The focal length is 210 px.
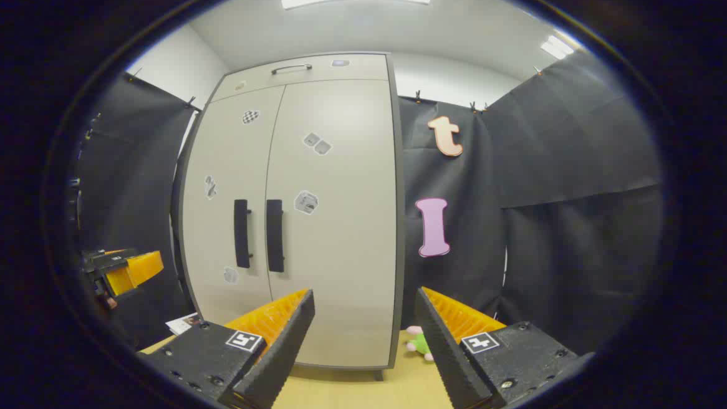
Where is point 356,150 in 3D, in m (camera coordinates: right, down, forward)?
(-0.014, -0.119, 0.376)

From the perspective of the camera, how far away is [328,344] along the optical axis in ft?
1.088

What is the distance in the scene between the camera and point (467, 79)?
1.051 metres

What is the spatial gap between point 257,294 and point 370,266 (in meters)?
0.256

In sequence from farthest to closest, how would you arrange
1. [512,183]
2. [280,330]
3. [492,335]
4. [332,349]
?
[512,183], [332,349], [280,330], [492,335]

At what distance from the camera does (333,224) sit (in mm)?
360

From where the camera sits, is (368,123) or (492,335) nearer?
(492,335)

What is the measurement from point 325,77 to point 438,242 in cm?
85.4

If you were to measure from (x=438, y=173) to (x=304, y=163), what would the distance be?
76.4 centimetres

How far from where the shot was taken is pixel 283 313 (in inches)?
3.91

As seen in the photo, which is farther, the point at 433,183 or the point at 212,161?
the point at 433,183

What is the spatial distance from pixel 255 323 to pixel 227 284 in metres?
0.381

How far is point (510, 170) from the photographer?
0.849 metres

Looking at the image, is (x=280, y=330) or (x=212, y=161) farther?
(x=212, y=161)

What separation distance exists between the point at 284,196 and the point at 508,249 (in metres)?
1.093

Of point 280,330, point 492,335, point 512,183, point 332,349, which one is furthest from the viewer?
point 512,183

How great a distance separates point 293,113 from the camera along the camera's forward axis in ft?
1.256

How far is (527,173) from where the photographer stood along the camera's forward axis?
74.6 cm

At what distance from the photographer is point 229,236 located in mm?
349

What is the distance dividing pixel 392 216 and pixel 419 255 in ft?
1.952

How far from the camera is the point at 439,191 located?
92.8 centimetres

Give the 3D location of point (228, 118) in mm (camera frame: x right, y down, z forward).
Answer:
(-340, -254, 375)

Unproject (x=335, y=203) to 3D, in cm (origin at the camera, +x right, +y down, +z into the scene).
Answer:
(-5.1, -0.2, 36.5)
